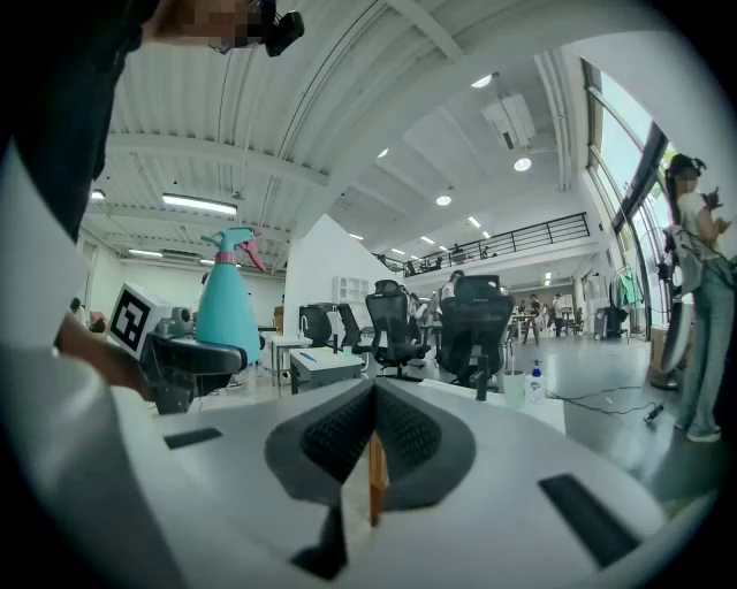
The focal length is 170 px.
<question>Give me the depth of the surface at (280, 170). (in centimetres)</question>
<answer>164.7 centimetres</answer>
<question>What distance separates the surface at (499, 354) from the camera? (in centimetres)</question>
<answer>115.8 centimetres</answer>
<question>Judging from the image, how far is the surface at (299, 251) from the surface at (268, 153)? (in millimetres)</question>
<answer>2027 millimetres</answer>
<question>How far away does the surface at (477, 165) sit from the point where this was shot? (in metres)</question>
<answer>3.949 metres</answer>
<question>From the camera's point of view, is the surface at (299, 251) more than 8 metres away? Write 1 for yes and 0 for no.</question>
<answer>0</answer>
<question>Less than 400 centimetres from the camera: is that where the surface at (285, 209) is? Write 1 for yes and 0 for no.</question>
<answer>1</answer>
